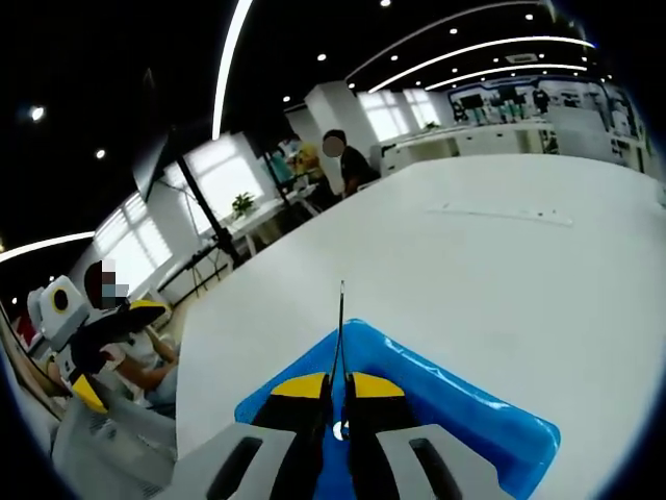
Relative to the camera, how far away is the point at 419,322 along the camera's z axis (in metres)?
0.201

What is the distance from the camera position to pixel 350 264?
366mm

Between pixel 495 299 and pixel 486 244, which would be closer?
pixel 495 299

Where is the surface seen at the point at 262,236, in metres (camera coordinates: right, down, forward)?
(-1.000, -0.409, 2.867)

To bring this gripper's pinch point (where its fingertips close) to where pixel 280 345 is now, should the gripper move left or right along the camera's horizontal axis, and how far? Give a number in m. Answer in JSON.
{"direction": "left", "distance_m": 0.074}

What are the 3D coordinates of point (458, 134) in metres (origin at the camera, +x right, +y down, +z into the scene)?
(1.414, -1.526, 1.911)

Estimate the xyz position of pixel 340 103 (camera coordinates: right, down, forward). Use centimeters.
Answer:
(8.5, -288.8, 310.5)

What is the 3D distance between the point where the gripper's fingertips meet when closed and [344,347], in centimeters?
3.9

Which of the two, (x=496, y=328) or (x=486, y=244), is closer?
(x=496, y=328)

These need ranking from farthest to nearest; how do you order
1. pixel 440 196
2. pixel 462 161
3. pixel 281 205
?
1. pixel 281 205
2. pixel 462 161
3. pixel 440 196

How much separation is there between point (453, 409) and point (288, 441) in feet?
0.335

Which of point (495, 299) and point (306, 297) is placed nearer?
point (495, 299)

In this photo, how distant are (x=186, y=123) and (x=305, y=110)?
2.479m

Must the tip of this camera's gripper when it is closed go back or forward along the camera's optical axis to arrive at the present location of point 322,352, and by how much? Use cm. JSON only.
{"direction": "forward", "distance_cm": 3.0}

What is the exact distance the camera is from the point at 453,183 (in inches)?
19.66

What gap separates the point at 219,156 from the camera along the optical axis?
3361mm

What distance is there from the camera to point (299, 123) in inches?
150.78

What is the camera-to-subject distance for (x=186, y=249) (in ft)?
11.085

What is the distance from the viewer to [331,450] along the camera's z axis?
119 millimetres

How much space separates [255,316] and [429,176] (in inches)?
26.55

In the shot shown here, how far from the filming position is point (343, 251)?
41.8cm

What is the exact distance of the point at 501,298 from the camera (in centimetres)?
17.0

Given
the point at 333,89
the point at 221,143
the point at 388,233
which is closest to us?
the point at 388,233

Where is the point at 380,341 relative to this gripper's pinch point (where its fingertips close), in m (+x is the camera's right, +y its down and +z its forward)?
(0.025, -0.013, 0.010)

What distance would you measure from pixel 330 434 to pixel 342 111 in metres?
4.158

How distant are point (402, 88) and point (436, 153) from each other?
365.6cm

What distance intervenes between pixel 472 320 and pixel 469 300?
0.027 metres
